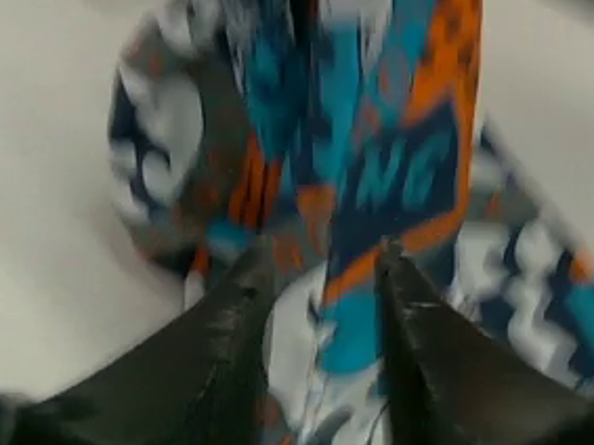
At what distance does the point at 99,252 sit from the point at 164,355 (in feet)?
1.562

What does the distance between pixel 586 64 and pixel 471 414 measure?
0.684 metres

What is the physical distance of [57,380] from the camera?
0.505 metres

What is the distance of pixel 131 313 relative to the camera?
0.533m

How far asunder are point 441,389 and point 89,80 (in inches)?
23.69

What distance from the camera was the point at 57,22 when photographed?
27.04 inches

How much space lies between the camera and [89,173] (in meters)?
0.595

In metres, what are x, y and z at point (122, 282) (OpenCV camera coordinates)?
(-0.112, 0.038, 0.546)

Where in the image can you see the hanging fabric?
(355, 26)

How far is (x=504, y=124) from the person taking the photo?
65.0 centimetres

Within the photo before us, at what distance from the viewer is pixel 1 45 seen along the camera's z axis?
0.666m

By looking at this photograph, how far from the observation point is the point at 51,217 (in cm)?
57.1

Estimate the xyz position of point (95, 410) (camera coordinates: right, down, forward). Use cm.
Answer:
(-1.9, 1.7, 7.9)

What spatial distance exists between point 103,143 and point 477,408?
0.562 metres

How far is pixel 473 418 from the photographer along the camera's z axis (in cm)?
7.5
